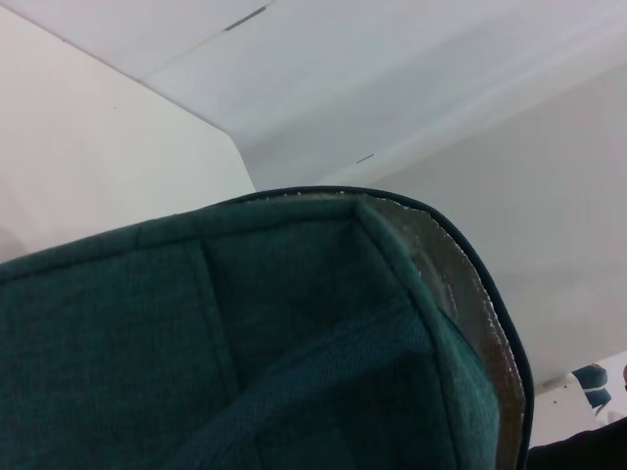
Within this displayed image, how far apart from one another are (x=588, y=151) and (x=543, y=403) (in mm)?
685

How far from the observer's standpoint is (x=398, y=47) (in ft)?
2.46

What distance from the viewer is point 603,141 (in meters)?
1.34

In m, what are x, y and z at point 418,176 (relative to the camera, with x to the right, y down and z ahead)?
(0.266, -0.146, 1.423)

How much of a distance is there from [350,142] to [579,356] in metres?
0.85

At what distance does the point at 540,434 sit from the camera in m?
1.60

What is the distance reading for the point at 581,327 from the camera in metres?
1.45

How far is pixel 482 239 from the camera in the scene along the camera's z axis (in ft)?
4.68

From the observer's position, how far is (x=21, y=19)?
1.426ft

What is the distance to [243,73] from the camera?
660mm

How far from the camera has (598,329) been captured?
1448 mm

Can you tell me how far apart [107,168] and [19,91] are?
3.47 inches

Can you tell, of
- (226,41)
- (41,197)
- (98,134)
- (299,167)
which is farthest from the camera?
(299,167)

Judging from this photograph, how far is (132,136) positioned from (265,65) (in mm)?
194

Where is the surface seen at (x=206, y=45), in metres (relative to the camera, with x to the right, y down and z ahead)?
(-0.096, -0.184, 0.573)

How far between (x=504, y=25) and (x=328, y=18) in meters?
0.32

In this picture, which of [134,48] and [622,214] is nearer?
[134,48]

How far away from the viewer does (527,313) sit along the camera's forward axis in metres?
1.46

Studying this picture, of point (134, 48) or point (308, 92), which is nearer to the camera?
point (134, 48)

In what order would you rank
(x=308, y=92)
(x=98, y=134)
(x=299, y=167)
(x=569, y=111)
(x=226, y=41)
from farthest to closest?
(x=569, y=111), (x=299, y=167), (x=308, y=92), (x=226, y=41), (x=98, y=134)

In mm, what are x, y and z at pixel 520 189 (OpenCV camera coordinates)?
(494, -112, 1391)

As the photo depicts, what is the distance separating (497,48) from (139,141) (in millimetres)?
586

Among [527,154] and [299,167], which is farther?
[527,154]
